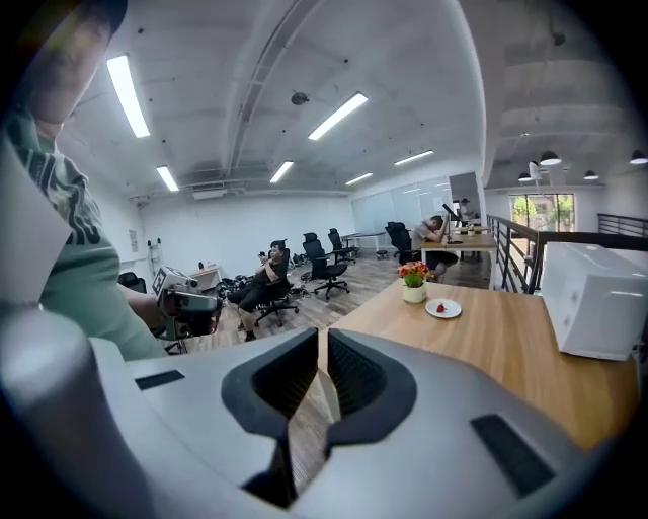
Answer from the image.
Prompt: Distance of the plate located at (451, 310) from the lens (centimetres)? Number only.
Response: 52

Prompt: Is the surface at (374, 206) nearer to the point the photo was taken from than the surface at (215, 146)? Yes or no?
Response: No.

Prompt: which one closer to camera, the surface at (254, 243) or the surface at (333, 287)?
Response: surface at (333, 287)

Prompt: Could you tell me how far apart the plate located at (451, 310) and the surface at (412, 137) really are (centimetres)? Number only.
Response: 552

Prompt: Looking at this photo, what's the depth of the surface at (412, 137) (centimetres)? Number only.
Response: 369

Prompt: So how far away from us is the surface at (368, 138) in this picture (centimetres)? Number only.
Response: 380

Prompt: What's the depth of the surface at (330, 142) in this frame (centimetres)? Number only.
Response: 380

